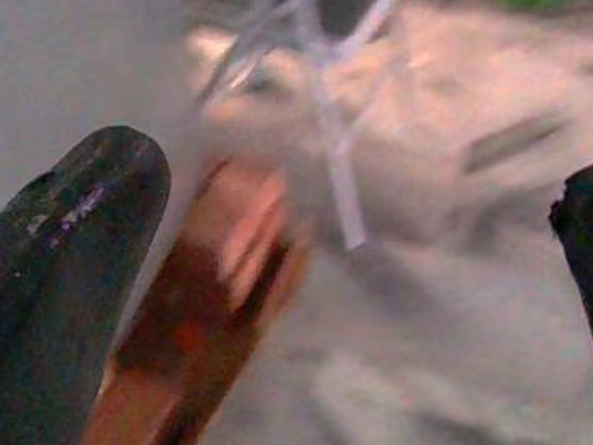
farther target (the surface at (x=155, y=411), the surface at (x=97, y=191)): surface at (x=155, y=411)
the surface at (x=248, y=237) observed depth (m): 0.986
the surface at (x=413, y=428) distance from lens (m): 0.939
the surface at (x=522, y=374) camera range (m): 0.992
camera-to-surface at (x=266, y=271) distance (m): 1.062
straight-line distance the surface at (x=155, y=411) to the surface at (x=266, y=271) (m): 0.279
